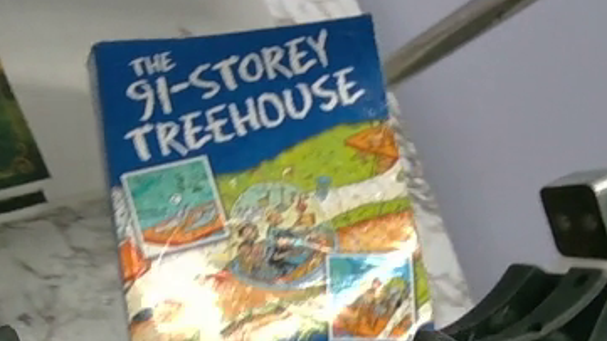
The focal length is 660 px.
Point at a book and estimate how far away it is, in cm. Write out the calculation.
Location: (278, 286)
Edges: (120, 267), (415, 225)
Apparent span = √((415 - 120)² + (267 - 225)²) = 298 px
Physical span ≈ 13.0 cm
Depth = focal length · physical span / apparent span = 660 · 13.0 / 298 = 28.8 cm
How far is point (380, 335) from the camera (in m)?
0.282
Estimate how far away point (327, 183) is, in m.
0.293
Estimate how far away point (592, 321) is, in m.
0.281
